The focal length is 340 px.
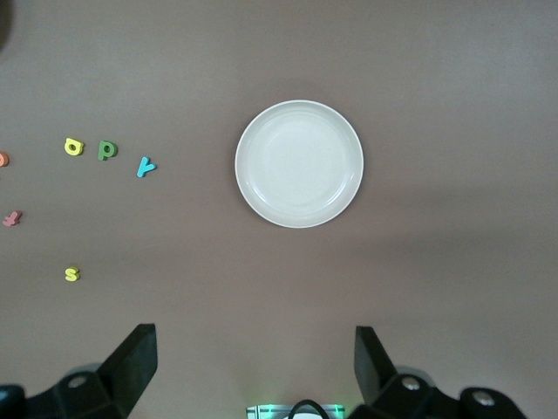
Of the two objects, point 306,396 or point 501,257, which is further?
point 306,396

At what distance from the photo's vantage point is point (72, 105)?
1.733 feet

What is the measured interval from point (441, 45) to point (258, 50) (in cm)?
27.2

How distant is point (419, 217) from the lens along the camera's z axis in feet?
1.856

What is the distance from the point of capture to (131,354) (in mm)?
124

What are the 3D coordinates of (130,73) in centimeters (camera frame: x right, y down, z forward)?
(-23.2, -21.0, 51.4)

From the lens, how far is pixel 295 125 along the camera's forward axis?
526 mm

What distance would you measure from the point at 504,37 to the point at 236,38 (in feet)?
1.296

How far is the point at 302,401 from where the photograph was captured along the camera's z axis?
672 mm

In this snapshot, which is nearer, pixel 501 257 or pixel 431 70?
pixel 431 70

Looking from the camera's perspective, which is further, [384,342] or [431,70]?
[384,342]

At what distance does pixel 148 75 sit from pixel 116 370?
1.644 ft

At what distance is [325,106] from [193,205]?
0.874 ft

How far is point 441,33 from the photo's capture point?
493 millimetres

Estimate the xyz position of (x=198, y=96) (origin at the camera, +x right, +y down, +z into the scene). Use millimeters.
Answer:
(-128, -177, 522)

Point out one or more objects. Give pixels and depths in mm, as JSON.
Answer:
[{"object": "beige plate", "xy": [299, 163], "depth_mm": 542}]

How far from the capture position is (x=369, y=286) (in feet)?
1.972

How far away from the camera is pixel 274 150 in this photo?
537 mm
